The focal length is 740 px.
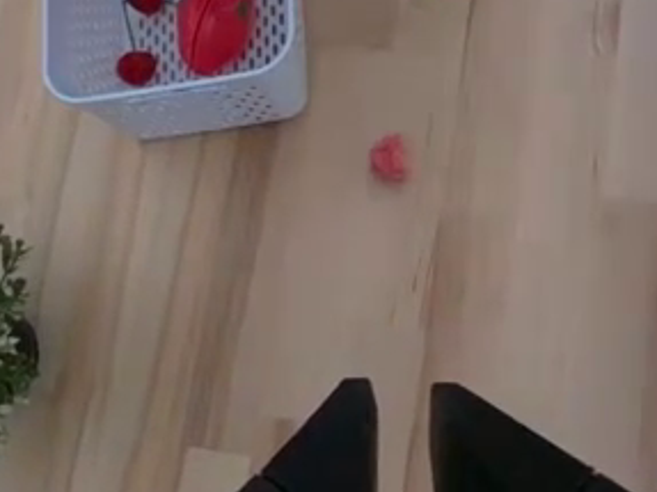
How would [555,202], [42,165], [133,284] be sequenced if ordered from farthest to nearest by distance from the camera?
[42,165], [133,284], [555,202]

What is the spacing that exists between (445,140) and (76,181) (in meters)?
0.25

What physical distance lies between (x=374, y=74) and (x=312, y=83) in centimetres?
4.1

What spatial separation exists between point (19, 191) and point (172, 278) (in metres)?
0.13

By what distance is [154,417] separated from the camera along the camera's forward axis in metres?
0.46

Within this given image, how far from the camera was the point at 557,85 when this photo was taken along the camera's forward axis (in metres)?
0.46

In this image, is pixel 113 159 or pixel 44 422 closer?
pixel 44 422

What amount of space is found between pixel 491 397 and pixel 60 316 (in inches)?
11.07

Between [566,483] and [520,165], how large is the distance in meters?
0.40

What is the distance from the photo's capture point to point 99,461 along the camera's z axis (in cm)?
45.9

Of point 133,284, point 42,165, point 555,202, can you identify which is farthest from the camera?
point 42,165

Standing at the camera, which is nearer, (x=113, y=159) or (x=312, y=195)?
(x=312, y=195)

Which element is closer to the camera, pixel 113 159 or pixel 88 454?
pixel 88 454

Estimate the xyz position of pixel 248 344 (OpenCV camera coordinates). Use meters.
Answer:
(-0.050, 0.062, 0.460)

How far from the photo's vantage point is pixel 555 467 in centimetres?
7.6

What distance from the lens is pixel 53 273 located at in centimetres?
49.6

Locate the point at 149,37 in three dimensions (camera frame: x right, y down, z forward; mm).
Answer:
(-122, -142, 516)

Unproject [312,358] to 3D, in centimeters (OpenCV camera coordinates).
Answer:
(-1.0, 6.9, 45.0)

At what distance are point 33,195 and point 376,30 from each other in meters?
0.26

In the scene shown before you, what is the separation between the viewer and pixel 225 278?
0.47 metres

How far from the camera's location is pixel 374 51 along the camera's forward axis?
0.49m

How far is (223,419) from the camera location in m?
0.45

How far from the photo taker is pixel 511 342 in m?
0.43
